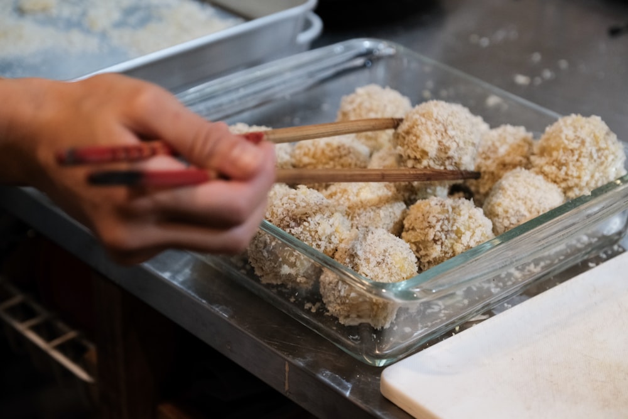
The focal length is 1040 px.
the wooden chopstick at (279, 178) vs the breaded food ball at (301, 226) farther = The breaded food ball
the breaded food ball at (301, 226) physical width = 2 inches
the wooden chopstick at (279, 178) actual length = 8 inches
